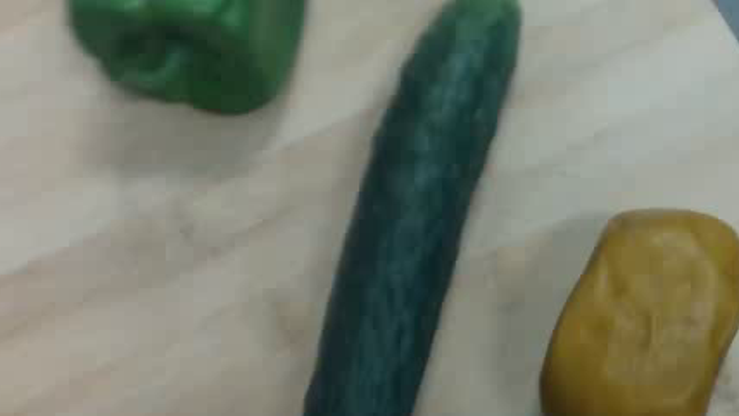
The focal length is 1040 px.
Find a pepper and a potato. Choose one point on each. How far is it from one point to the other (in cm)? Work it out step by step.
Pepper: pixel (189, 12), depth ≈ 32.9 cm
Potato: pixel (646, 347), depth ≈ 31.0 cm
Offset in the image plane ≈ 17.6 cm
Depth offset = 32.9 - 31.0 = 1.9 cm
Distance = √(offset in the image plane² + depth offset²) = √(17.6² + 1.9²) = 17.7 cm
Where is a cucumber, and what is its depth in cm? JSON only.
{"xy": [396, 287], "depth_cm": 32.4}
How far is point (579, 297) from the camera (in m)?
0.319
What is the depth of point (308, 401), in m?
0.326
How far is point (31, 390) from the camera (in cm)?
35.8
